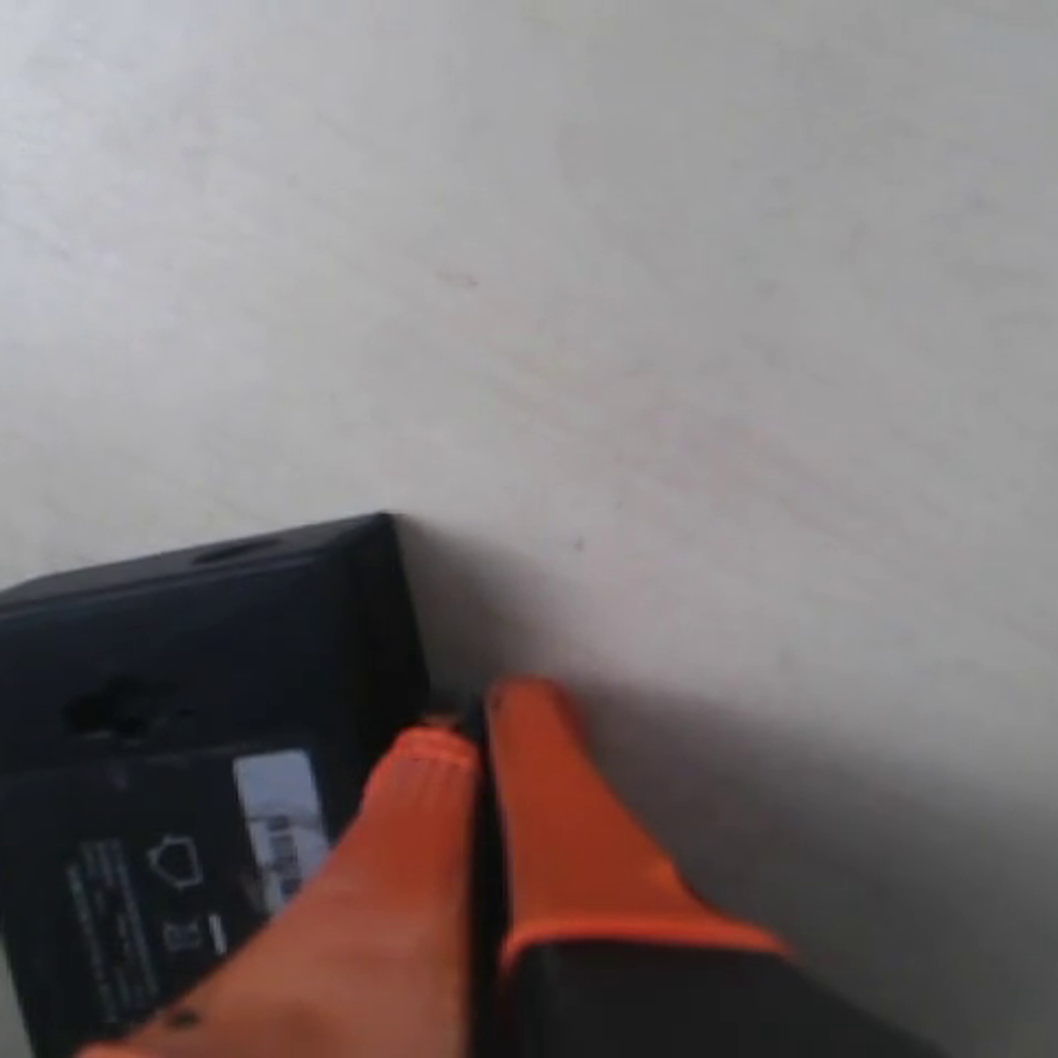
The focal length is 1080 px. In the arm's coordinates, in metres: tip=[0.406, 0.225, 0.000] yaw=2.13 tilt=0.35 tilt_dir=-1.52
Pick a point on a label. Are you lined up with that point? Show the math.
Label: pixel (283, 805)
Going straight down, the gripper lands at: (517, 745)
Gap right in the picture ≈ -0.014 m
Gap up in the picture ≈ 0.005 m, ignoring height (the point only appears below the landing spot because of the viewpoint)
Picture right, in the arm's axes = (cos(yaw), sin(yaw)) = (cos(2.13), sin(2.13)) = (-0.531, 0.848)
Picture up, in the arm's axes = (-sin(yaw), cos(yaw)) = (-0.848, -0.531)
Move = gap right · picture right + gap up · picture up = -0.014 · (-0.531, 0.848) + 0.005 · (-0.848, -0.531) = (0.003, -0.015) m
New position = tip + move = (0.406, 0.225) + (0.003, -0.015) = (0.409, 0.210) m
Length of the move = √(0.003² + (-0.015)²) = 0.015 m
Lined up (within 0.02 m)? 0.015 < 0.02, so yes
